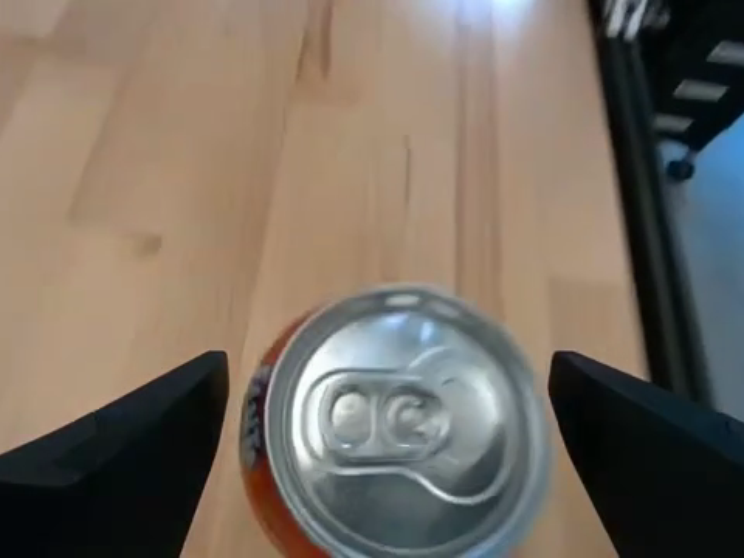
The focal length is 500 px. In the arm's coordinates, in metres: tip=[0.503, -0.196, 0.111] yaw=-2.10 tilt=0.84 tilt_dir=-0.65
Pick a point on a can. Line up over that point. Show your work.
Can: pixel (394, 431)
Going straight down, the gripper lands at: (385, 371)
Error right in the picture ≈ -0.002 m
Error up in the picture ≈ -0.015 m
Picture right, in the arm's axes = (cos(yaw), sin(yaw)) = (cos(-2.10), sin(-2.10)) = (-0.505, -0.863)
Picture up, in the arm's axes = (-sin(yaw), cos(yaw)) = (0.863, -0.505)
Move = error right × picture right + error up × picture up = -0.002 × (-0.505, -0.863) + (-0.015) × (0.863, -0.505) = (-0.012, 0.009) m
New position = tip + move = (0.503, -0.196) + (-0.012, 0.009) = (0.491, -0.187) m
Distance to move = √((-0.012)² + 0.009²) = 0.015 m
Lined up already (within 0.02 m)? 0.015 < 0.02, so yes
